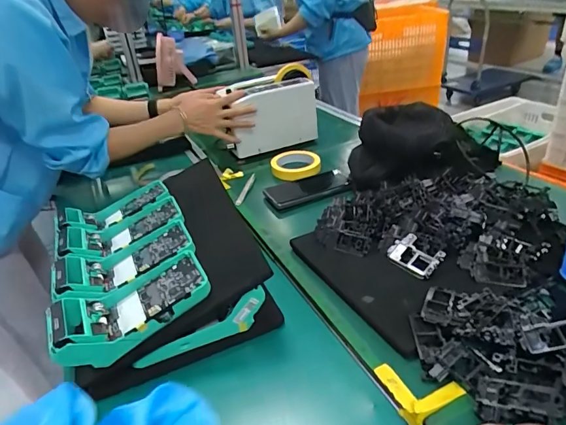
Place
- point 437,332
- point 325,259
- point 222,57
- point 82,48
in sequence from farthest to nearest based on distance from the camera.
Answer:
1. point 222,57
2. point 82,48
3. point 325,259
4. point 437,332

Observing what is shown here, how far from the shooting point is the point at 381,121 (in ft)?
2.50

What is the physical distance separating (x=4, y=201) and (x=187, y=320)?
53.5 cm

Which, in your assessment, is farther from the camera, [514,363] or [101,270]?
[101,270]

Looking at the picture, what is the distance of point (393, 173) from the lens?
0.71 metres

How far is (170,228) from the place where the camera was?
0.57m

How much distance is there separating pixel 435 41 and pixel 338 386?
251.6cm

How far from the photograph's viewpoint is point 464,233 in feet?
1.87

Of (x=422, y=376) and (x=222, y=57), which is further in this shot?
(x=222, y=57)

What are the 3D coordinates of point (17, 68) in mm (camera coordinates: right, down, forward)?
(-405, -220, 625)

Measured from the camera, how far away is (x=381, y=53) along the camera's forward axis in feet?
8.08

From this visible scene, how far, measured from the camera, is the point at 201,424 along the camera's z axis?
0.951 ft

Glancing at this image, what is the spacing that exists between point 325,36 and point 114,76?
972 millimetres

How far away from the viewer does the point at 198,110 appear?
2.996 feet

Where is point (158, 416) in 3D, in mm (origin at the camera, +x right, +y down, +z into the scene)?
(-92, 150, 302)

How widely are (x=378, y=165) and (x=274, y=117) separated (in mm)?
361

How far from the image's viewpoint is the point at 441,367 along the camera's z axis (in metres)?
0.41

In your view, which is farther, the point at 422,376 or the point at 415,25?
the point at 415,25

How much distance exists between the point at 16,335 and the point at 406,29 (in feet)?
8.03

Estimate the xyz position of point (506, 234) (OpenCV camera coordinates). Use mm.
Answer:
(308, 30, 564)

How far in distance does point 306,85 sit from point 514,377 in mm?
791

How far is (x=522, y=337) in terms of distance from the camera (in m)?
0.42

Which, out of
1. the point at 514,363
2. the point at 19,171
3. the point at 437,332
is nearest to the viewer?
the point at 514,363
